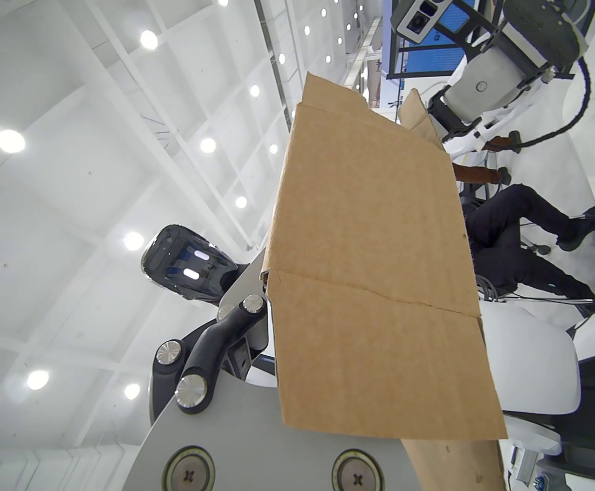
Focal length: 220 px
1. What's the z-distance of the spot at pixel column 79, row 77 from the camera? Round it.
about 10 feet
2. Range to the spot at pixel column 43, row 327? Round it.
about 11 feet
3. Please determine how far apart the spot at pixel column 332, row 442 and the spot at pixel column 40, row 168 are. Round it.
about 16 feet
